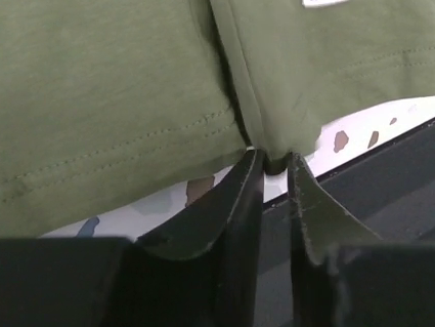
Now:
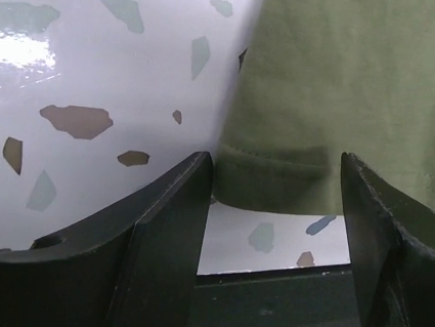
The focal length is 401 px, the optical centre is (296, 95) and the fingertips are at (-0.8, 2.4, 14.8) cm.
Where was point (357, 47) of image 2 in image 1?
out of view
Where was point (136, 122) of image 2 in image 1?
out of view
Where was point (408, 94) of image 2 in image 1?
[80, 53]
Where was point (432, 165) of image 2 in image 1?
[163, 118]
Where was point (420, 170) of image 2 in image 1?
[152, 130]
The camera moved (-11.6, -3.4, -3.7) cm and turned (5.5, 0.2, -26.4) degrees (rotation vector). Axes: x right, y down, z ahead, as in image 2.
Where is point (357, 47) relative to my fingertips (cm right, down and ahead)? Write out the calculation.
Same point in image 1: out of view, so can't triangulate
Estimated depth: about 16.1 cm
Right of the camera = (x - centre x) * depth / focal length = (357 - 296) * 16.1 / 401 = 2.4 cm
Down from the camera = (y - centre y) * depth / focal length = (47 - 95) * 16.1 / 401 = -1.9 cm
Offset = (right, down, depth) - fingertips = (2.4, -1.9, 16.1) - (-0.8, 2.4, 14.8) = (3.2, -4.3, 1.3) cm
Would closing now pinch that exact spot? no
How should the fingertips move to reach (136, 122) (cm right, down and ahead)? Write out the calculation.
Same point in image 1: out of view, so can't triangulate
Estimated depth: about 13.7 cm
Right of the camera = (x - centre x) * depth / focal length = (136 - 296) * 13.7 / 401 = -5.5 cm
Down from the camera = (y - centre y) * depth / focal length = (122 - 95) * 13.7 / 401 = 0.9 cm
Offset = (right, down, depth) - fingertips = (-5.5, 0.9, 13.7) - (-0.8, 2.4, 14.8) = (-4.7, -1.5, -1.1) cm
Would closing now pinch that exact spot? maybe
